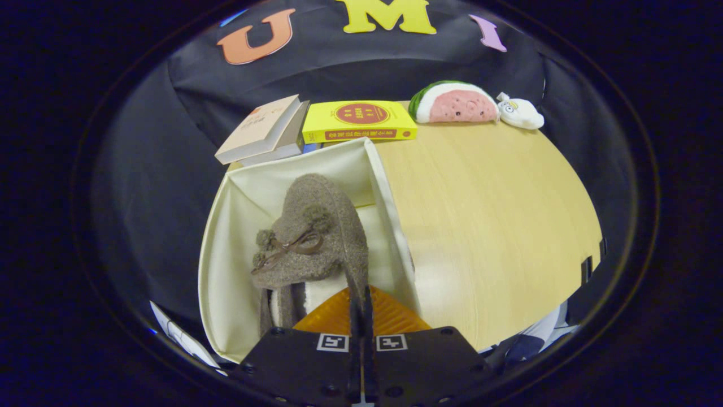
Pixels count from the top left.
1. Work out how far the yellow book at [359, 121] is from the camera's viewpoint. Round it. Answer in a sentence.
The camera is separated from the yellow book at [359, 121] by 0.38 m.
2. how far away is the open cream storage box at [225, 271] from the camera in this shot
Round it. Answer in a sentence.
The picture puts the open cream storage box at [225, 271] at a depth of 0.14 m.
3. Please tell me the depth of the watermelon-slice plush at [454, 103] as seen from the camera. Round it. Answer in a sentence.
The scene depth at the watermelon-slice plush at [454, 103] is 0.36 m.
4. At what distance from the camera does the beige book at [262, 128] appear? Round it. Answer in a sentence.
Looking through the camera, the beige book at [262, 128] is about 0.34 m away.
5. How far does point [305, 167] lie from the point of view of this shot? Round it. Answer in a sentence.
From the lens, point [305, 167] is about 0.19 m away.
